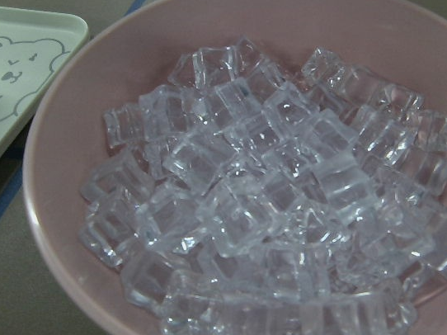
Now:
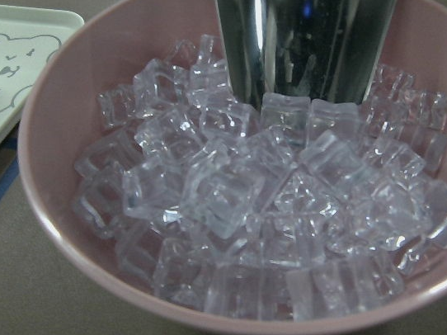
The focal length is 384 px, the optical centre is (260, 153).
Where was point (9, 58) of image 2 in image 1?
[12, 63]
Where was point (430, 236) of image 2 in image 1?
[439, 268]
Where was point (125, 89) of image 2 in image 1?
[131, 107]
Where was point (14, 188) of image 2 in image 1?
[17, 201]
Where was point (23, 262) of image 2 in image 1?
[26, 278]
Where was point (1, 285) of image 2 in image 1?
[4, 301]
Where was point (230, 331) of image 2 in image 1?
out of view
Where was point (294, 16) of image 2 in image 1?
moved
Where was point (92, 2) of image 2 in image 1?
[96, 4]
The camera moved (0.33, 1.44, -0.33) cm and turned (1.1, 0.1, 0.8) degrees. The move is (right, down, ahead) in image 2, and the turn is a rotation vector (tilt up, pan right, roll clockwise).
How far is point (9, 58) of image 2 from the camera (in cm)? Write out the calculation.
Match in image 1: (12, 63)
Lens distortion: small
Corrected for the turn = (12, 63) rotated by (-1.1, -0.1, -0.8) degrees = (11, 74)
Disparity in y = 74 − 58 = 16 px
Pixels from centre = 74 − 153 = -79 px
Depth = (focal length × move down − pixels from centre × move ahead) ÷ disparity = (384 × 1.44 − (-79) × (-0.33)) ÷ 16 = (552.96 − 26.07) ÷ 16 = 526.89 ÷ 16 = 32.9 cm
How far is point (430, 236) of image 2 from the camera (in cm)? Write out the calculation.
Match in image 1: (439, 268)
Lens distortion: small
Corrected for the turn = (439, 268) rotated by (-1.1, -0.1, -0.8) degrees = (441, 273)
Disparity in y = 273 − 236 = 37 px
Pixels from centre = 273 − 153 = 120 px
Depth = (focal length × move down − pixels from centre × move ahead) ÷ disparity = (384 × 1.44 − 120 × (-0.33)) ÷ 37 = (552.96 − (-39.6)) ÷ 37 = 592.56 ÷ 37 = 16.0 cm
